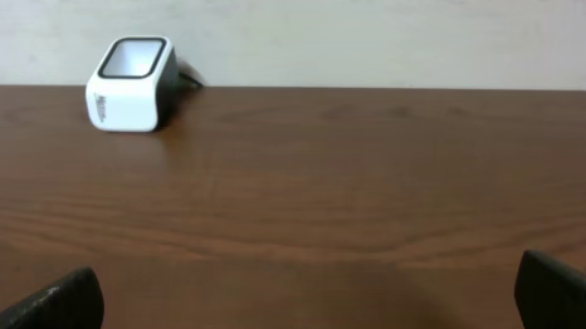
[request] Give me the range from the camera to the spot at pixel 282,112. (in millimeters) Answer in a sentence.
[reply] The spot at pixel 282,112 lies at roughly 530 mm from the camera.
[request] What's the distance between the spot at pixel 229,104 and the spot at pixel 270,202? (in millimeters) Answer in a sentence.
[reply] Taking depth into account, the spot at pixel 229,104 and the spot at pixel 270,202 are 223 mm apart.
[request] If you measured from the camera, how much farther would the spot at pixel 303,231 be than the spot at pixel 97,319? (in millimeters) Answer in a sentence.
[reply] The spot at pixel 303,231 sits deeper in the scene than the spot at pixel 97,319, by 243 mm.
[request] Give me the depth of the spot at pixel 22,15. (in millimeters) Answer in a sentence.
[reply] From where the picture was taken, the spot at pixel 22,15 is about 572 mm away.
